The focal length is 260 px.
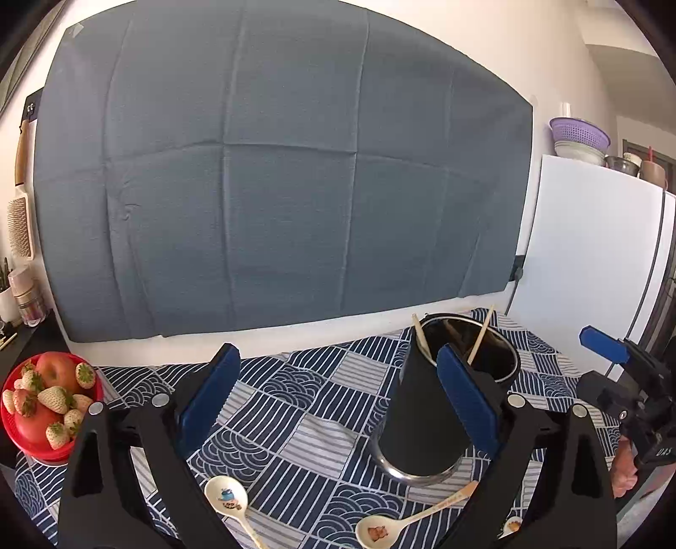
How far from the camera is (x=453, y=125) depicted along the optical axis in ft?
1.412

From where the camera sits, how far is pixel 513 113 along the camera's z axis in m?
0.476

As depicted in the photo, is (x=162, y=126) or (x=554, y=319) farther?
(x=554, y=319)

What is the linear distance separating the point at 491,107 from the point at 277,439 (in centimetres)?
76.1

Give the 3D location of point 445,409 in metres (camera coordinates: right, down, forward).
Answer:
(0.084, 0.103, 0.169)

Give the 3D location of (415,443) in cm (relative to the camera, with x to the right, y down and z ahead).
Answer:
(7.3, 15.5, 19.4)

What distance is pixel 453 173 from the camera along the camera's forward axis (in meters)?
0.472

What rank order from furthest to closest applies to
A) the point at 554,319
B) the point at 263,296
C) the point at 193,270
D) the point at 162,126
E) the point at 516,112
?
the point at 554,319 → the point at 516,112 → the point at 263,296 → the point at 193,270 → the point at 162,126

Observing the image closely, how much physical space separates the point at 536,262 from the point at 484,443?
2.835ft

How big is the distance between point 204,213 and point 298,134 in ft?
0.587

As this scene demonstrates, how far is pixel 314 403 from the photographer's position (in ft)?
1.029

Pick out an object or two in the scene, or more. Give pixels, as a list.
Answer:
- red fruit bowl [47, 406]

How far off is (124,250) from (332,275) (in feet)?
1.167

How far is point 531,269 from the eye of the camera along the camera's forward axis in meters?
0.689

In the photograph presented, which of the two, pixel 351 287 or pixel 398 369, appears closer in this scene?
pixel 398 369

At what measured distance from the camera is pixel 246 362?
0.366 m

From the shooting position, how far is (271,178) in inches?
13.88

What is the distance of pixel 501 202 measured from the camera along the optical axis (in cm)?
56.7
